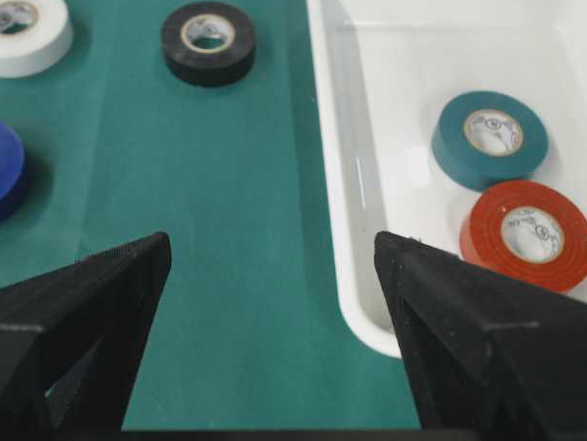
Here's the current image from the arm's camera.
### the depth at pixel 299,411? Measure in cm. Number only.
32.0

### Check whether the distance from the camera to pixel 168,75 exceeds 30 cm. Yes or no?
Yes

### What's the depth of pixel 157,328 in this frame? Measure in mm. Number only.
336

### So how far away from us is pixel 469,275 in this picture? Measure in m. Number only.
0.115

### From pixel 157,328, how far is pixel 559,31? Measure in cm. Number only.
36.9

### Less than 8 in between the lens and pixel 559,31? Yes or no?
No

